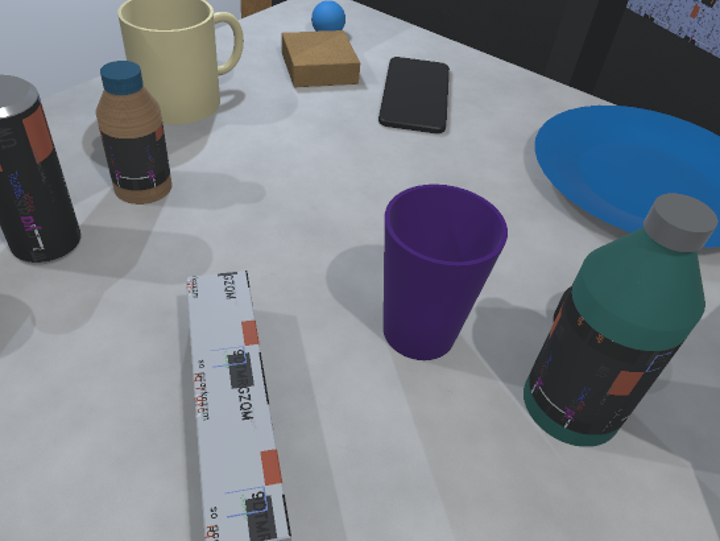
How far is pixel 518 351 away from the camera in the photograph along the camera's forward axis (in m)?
0.462

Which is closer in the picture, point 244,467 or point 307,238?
point 244,467

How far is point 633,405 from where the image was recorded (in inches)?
15.12

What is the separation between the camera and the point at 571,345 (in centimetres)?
36.6

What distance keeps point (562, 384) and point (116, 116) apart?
0.378m

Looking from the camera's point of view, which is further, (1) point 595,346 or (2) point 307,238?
(2) point 307,238

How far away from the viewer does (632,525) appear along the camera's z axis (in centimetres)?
37.5

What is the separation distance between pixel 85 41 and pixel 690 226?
81.2 cm

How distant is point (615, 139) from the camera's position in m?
0.673

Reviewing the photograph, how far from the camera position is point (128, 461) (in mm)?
373

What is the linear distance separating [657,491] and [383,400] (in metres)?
0.178

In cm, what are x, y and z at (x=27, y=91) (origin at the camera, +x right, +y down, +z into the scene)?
(-21.8, -11.7, 40.5)

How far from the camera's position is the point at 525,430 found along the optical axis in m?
0.414

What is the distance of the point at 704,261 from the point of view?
1.812ft

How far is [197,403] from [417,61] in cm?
53.8

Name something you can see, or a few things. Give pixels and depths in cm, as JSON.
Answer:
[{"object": "bottle", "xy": [132, 135], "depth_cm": 49.2}, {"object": "plate", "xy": [649, 164], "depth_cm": 64.7}, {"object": "box", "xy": [319, 58], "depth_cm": 70.0}]

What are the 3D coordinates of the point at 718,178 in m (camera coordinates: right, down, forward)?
(0.355, -0.091, 0.634)
